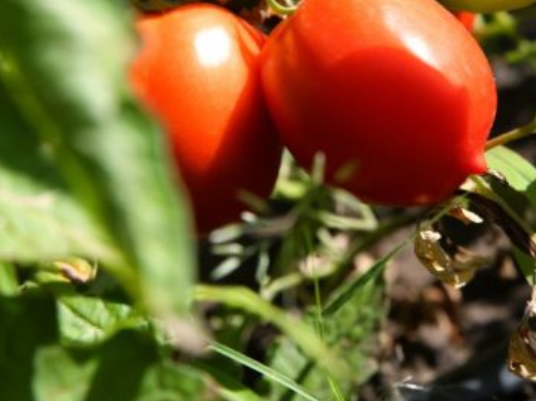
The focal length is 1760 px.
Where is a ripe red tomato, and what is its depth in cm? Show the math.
Location: (379, 89)
Opposite edges: (295, 14), (478, 172)
Apparent size = √((478 − 295)² + (172 − 14)²) = 242 px
Actual size ≈ 6.0 cm
Depth = focal length × actual size / apparent size = 1760 × 6.0 / 242 = 43.6 cm
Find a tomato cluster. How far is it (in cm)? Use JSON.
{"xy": [361, 44], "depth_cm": 43.5}
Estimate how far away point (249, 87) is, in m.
0.455
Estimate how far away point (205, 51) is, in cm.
44.6
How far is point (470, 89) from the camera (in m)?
0.439
